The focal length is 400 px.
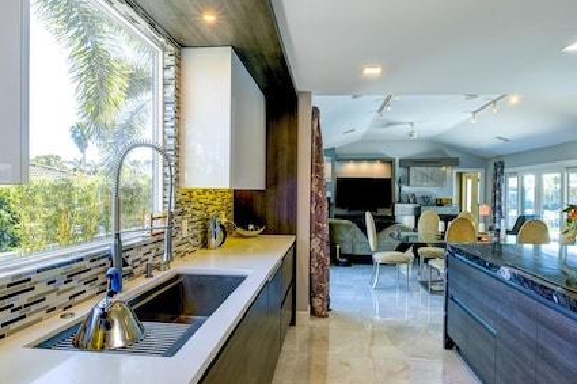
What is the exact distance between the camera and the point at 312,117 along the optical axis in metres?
4.15

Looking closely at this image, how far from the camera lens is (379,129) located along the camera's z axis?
9.85 metres

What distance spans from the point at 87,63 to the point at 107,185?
549 mm

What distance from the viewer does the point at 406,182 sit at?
11.4 meters

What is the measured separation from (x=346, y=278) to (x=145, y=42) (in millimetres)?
4734

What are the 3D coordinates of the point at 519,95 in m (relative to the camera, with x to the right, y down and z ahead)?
(3.34, -1.40, 5.90)

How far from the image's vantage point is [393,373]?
2894 mm

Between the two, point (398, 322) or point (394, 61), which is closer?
point (394, 61)

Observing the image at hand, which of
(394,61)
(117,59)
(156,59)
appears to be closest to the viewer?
(117,59)

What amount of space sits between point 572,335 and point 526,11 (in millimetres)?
1749

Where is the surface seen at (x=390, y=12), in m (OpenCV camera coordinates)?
(0.58, -1.03, 2.32)

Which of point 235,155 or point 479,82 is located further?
point 479,82

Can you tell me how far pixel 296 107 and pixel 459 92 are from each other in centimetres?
174

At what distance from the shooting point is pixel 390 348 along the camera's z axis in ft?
11.1

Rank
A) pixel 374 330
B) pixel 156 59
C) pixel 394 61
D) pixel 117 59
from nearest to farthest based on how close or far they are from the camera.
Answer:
pixel 117 59
pixel 156 59
pixel 394 61
pixel 374 330

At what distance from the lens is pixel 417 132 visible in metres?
10.0

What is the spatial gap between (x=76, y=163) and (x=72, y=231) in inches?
11.1

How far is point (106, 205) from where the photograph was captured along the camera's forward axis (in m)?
1.85

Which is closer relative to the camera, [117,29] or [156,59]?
[117,29]

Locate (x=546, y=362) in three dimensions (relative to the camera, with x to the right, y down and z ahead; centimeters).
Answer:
(119, 80, 188)

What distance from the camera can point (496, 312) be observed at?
7.99 ft

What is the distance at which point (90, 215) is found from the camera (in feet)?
5.66

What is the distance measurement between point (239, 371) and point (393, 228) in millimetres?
5980
